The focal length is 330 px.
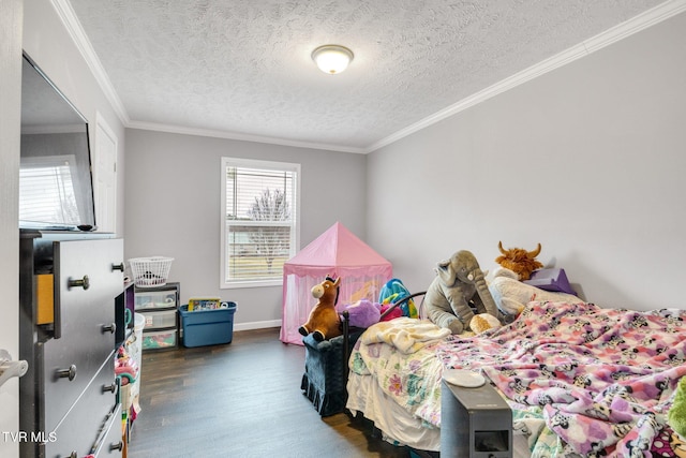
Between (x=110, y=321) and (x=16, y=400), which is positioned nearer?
(x=16, y=400)

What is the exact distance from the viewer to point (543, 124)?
98.3 inches

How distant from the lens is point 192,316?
11.8 feet

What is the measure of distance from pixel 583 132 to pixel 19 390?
9.68ft

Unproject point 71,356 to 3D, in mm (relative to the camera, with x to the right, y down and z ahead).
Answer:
(-720, 338, 886)

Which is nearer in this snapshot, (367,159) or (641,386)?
(641,386)

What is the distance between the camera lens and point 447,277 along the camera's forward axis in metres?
2.32

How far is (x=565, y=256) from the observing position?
7.73ft

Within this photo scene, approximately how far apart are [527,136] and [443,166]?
3.08ft

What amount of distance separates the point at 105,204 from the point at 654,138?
13.3 feet

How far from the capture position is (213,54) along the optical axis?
2.32 metres

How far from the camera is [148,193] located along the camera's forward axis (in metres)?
3.85

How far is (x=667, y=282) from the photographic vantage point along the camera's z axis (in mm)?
1842

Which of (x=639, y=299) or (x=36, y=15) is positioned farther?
(x=639, y=299)

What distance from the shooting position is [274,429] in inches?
84.0

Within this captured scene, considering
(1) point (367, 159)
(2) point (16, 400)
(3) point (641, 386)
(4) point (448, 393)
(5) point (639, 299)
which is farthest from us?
(1) point (367, 159)

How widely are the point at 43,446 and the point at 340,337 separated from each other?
1749 mm

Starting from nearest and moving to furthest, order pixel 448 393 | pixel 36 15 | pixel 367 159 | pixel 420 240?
pixel 448 393, pixel 36 15, pixel 420 240, pixel 367 159

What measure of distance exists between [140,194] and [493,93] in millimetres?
3796

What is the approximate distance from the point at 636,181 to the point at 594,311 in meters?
0.81

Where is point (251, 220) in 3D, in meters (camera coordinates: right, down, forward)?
(-1.20, -0.11, 4.38)

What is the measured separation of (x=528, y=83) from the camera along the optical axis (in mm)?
2592

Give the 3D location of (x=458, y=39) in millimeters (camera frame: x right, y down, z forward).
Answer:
(735, -1209, 2131)
